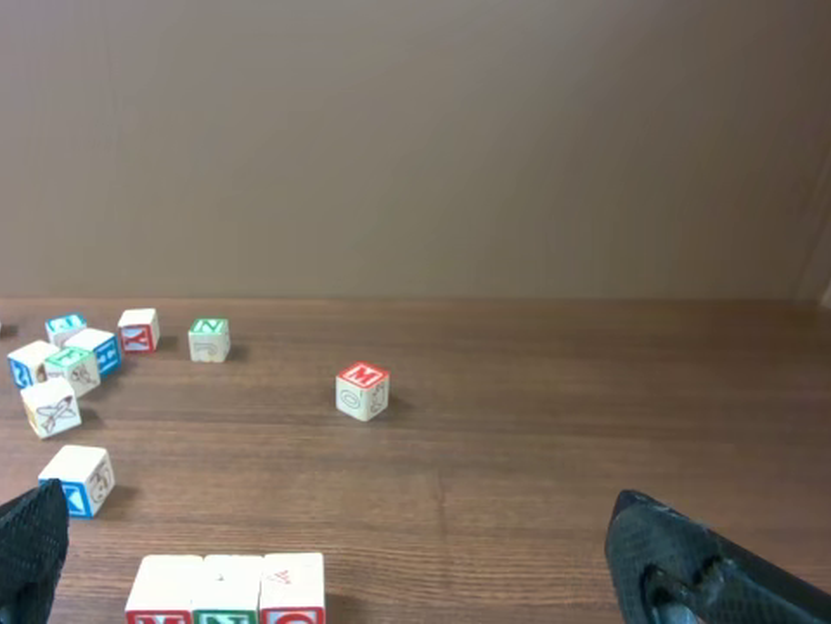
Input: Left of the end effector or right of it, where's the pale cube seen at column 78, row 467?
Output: left
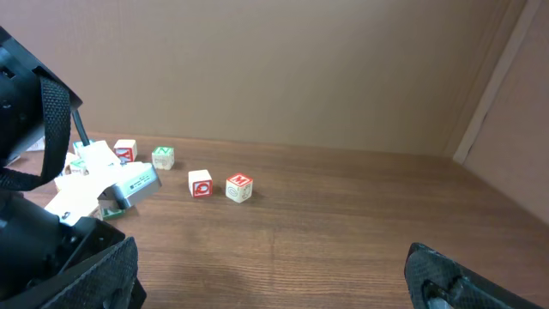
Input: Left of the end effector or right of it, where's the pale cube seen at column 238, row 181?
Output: left
